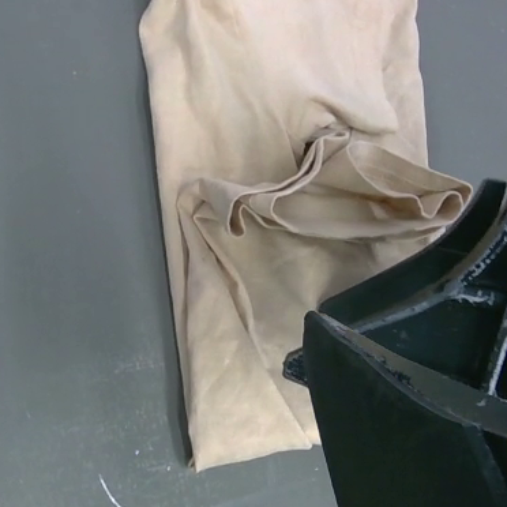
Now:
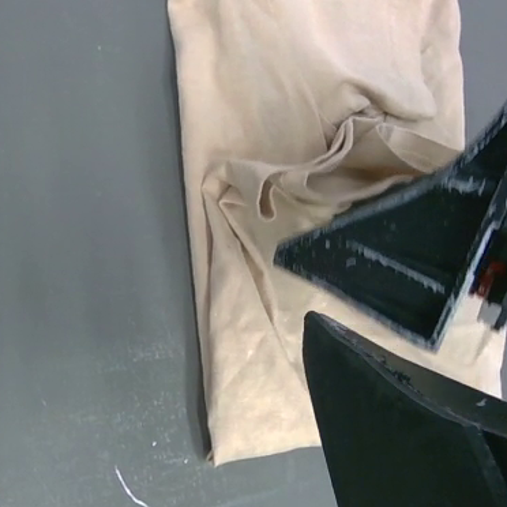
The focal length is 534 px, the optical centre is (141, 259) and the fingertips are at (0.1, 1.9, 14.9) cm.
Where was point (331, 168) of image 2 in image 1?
[300, 189]
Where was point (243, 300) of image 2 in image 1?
[219, 311]
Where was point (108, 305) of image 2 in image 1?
[89, 319]
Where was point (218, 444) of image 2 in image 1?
[198, 451]
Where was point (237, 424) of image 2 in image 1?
[217, 431]
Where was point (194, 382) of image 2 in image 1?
[174, 391]
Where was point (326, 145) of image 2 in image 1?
[295, 164]
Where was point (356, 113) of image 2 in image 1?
[323, 130]
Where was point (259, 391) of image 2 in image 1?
[237, 398]
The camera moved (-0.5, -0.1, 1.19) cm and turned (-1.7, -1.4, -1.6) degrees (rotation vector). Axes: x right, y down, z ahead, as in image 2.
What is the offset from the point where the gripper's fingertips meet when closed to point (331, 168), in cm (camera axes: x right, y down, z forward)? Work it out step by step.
Same point in image 1: (300, 189)
Lens distortion: too large to triangulate
Depth ≈ 29.3 cm
Right of the camera = (x - centre x) * depth / focal length = (331 - 141) * 29.3 / 534 = 10.4 cm
Down from the camera = (y - centre y) * depth / focal length = (168 - 259) * 29.3 / 534 = -5.0 cm
Offset = (right, down, depth) - fingertips = (10.4, -5.0, 29.3) - (0.1, 1.9, 14.9) = (10.3, -6.9, 14.4) cm
Would the fingertips close on that exact spot? no
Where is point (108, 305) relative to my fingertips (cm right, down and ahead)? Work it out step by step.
Same point in image 1: (89, 319)
Lens distortion: small
With the camera's turn undone = (89, 319) rotated by (1.7, 1.4, 1.6) degrees = (101, 302)
Shift in x = 101 - 108 = -7 px, too small to triangulate
Depth ≈ 28.3 cm
Right of the camera = (x - centre x) * depth / focal length = (108 - 141) * 28.3 / 534 = -1.7 cm
Down from the camera = (y - centre y) * depth / focal length = (305 - 259) * 28.3 / 534 = 2.4 cm
Offset = (right, down, depth) - fingertips = (-1.7, 2.4, 28.3) - (0.1, 1.9, 14.9) = (-1.8, 0.5, 13.4) cm
Would the fingertips close on that exact spot? no
